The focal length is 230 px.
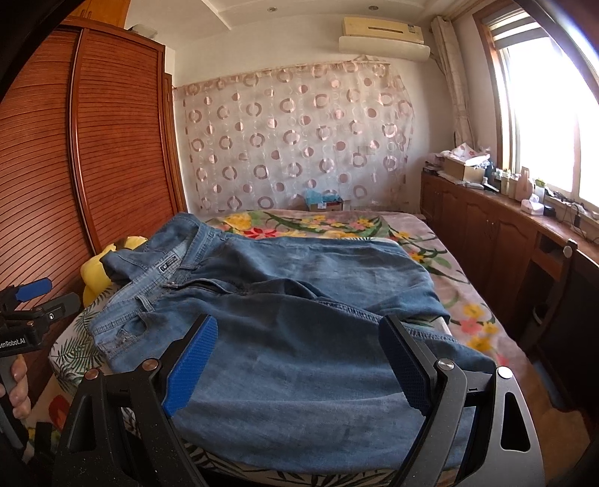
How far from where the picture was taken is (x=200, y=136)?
182.0 cm

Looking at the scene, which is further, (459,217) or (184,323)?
(459,217)

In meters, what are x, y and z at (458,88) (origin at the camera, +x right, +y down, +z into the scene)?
(1.258, -1.341, 1.130)

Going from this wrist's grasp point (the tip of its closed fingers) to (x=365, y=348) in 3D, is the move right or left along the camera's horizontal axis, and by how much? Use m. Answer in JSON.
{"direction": "right", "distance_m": 0.046}

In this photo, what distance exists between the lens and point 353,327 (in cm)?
16.3

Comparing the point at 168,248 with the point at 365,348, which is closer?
the point at 365,348

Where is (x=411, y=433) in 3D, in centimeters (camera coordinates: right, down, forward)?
(6.3, 9.8, 9.1)

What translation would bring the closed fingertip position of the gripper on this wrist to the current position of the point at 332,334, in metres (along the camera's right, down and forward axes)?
(0.024, 0.019, 0.034)

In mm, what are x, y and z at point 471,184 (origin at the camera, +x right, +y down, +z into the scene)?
(1085, -465, 1107)

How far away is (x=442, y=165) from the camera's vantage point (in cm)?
149.0

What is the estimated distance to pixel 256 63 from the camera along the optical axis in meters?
1.49

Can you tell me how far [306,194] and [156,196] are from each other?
1.23 meters

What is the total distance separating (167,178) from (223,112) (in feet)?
3.19

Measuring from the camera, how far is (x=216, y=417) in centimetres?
10.7

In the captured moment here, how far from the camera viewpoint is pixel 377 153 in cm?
171.4

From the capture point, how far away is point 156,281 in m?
0.25

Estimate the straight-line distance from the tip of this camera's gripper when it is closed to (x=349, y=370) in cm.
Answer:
5.2

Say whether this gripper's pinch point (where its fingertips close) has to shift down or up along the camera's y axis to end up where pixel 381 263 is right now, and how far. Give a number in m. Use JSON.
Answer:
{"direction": "up", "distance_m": 0.030}

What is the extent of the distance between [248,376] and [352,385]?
2.71 inches

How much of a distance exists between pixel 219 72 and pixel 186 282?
7.340 ft

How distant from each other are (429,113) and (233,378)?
2.22 meters

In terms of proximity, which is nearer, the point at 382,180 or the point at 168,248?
the point at 168,248

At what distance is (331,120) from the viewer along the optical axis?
1.66 meters

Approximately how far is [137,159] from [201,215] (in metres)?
1.24

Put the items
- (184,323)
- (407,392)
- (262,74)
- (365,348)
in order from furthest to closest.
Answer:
1. (262,74)
2. (184,323)
3. (365,348)
4. (407,392)

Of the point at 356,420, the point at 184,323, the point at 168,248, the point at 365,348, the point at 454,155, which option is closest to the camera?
the point at 356,420

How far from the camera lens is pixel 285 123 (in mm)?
1720
